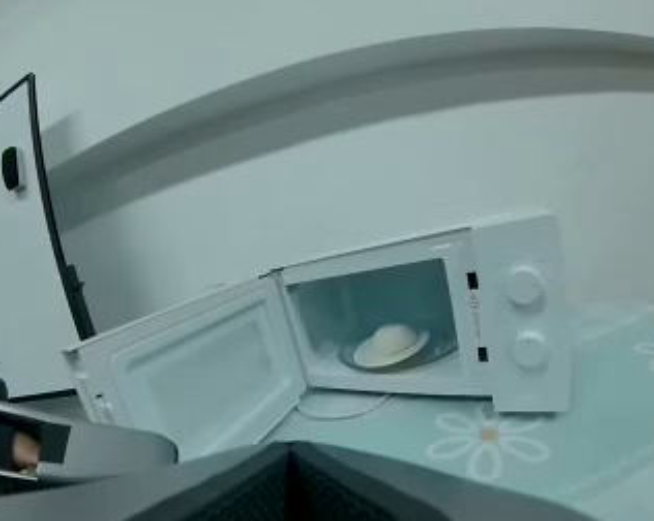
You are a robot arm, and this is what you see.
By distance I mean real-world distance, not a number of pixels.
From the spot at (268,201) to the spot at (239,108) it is 11.9 in.
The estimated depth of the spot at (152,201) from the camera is 35.8 in.
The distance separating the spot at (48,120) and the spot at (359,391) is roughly 47.0 in.
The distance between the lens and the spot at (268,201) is 36.1 in.
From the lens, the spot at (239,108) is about 34.5 in away.
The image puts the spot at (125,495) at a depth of 2.2 in.
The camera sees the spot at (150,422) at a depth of 12.0 in.
